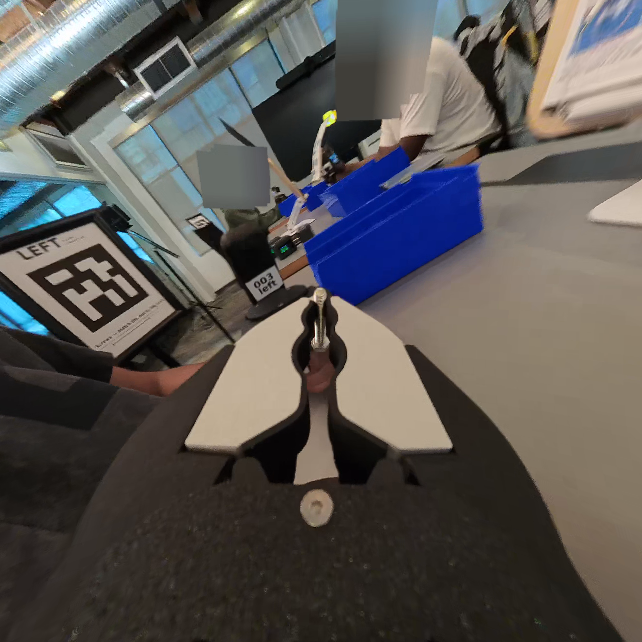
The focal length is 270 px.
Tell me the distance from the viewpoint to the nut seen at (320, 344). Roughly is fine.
~14 centimeters
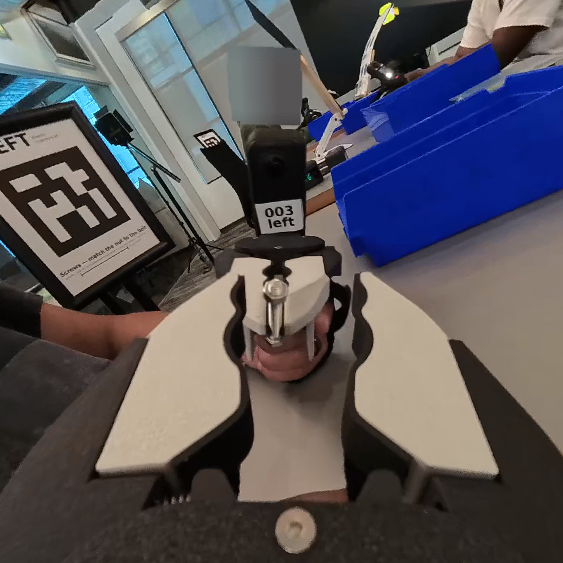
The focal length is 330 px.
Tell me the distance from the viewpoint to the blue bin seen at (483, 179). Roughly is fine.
~35 centimeters
